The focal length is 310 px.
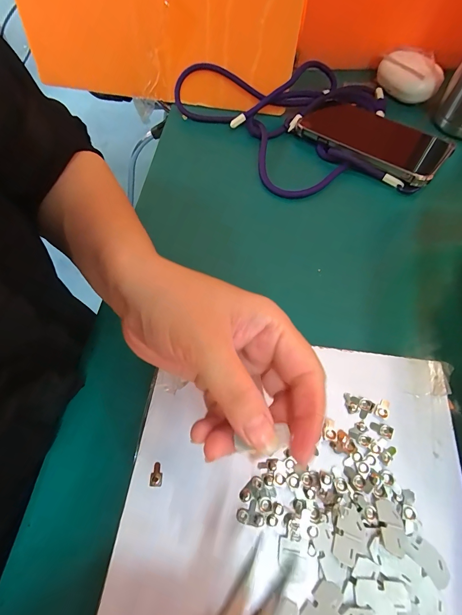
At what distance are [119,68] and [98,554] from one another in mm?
547

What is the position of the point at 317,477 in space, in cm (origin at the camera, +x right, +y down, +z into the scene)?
(5.4, 10.6, 19.6)

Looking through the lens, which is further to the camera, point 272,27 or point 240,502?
point 272,27

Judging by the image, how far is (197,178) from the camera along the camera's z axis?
0.45 metres

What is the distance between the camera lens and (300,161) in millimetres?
387

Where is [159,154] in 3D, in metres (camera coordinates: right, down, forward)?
(-0.106, -0.226, 0.451)

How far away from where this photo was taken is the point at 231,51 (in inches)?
14.54

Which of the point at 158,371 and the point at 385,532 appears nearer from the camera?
the point at 385,532

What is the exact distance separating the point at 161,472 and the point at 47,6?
575 mm

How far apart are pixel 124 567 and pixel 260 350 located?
14.5 centimetres

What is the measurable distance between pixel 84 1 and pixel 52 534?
57.7 centimetres

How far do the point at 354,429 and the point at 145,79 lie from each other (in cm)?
49.1

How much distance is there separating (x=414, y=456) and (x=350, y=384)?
5.6cm

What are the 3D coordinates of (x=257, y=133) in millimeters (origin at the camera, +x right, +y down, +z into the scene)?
(33, -217, 382)

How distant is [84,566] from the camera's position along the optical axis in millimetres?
197

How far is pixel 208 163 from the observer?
0.43 m

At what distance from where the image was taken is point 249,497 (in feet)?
0.63

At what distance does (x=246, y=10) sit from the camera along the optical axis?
1.142ft

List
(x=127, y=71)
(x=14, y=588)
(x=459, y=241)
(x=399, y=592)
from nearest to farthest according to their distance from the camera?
(x=399, y=592) → (x=14, y=588) → (x=459, y=241) → (x=127, y=71)

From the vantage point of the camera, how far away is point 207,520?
18.8cm

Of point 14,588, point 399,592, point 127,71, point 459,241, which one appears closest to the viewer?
point 399,592

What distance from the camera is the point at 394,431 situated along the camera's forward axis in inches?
8.22
